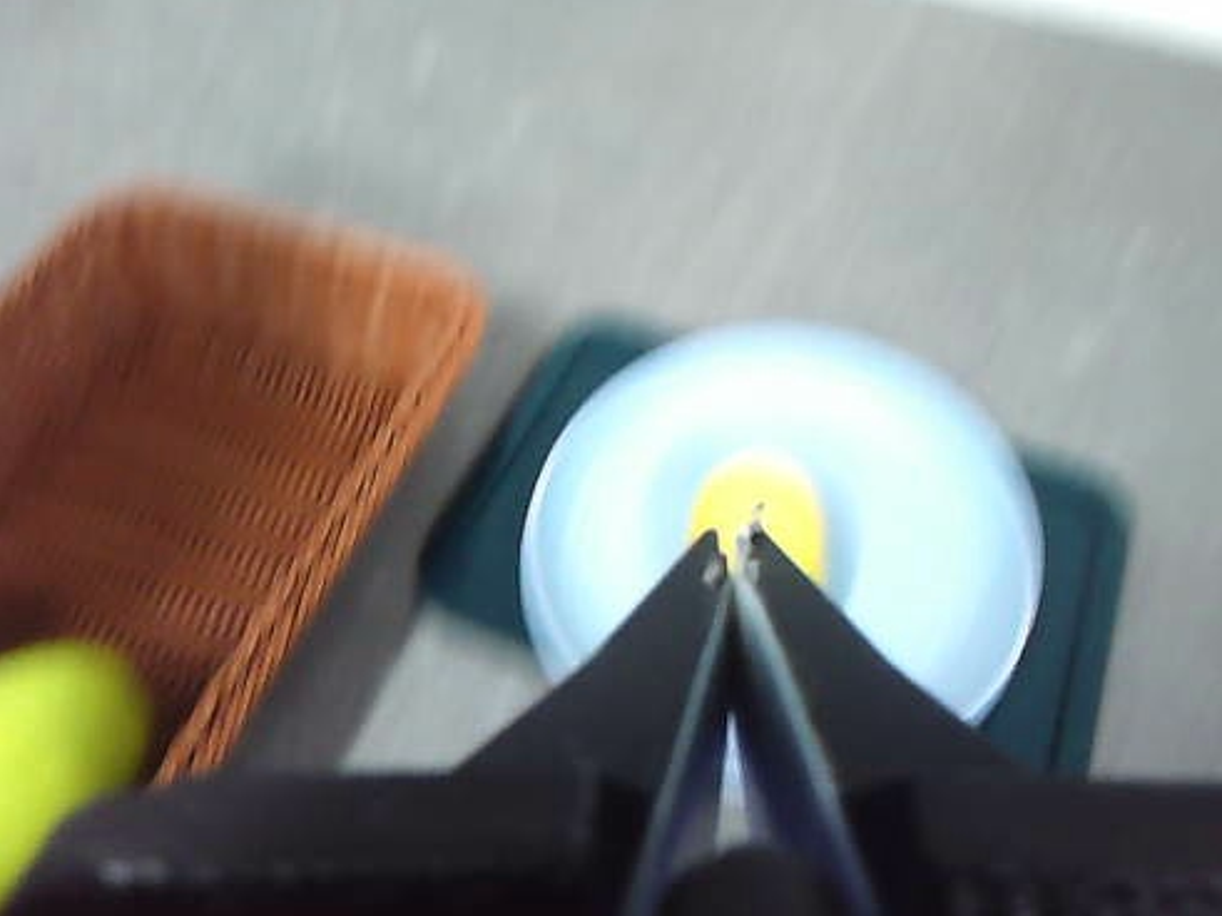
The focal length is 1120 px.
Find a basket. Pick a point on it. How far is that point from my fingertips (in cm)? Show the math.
Where the fingertips would meet: at (740, 611), depth: about 12.3 cm
Basket: at (172, 421), depth: about 48.9 cm
Forward = object depth - fingertip depth = 48.9 - 12.3 = 36.6 cm
Right of the fingertips: about -24.3 cm
Down from the fingertips: about 0.5 cm
Total distance = sqrt(forward^2 + right^2 + down^2) = sqrt(36.6^2 + (-24.3)^2 + 0.5^2) = 43.9 cm
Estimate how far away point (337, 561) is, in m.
0.39
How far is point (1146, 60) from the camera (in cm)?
69.2
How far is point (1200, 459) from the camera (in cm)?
50.4
